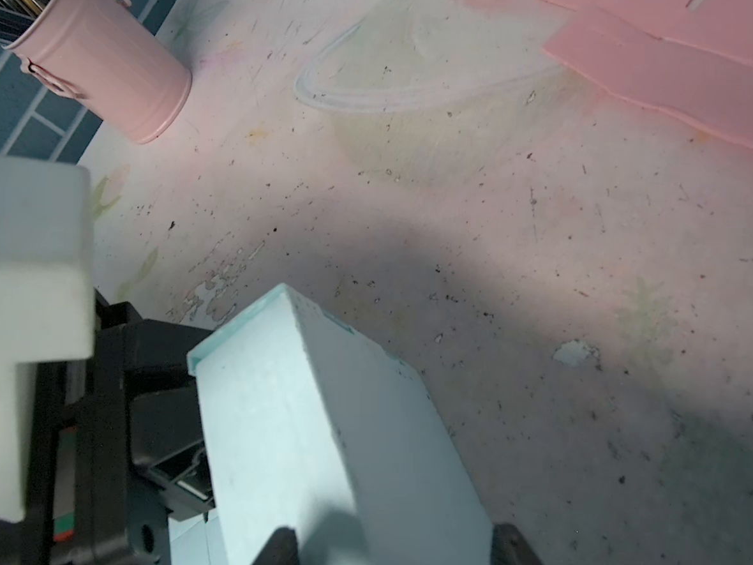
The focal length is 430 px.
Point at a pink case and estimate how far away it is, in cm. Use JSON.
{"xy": [87, 48], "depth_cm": 35.8}
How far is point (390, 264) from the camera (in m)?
0.243
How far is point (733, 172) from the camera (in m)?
0.179
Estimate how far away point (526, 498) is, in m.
0.173
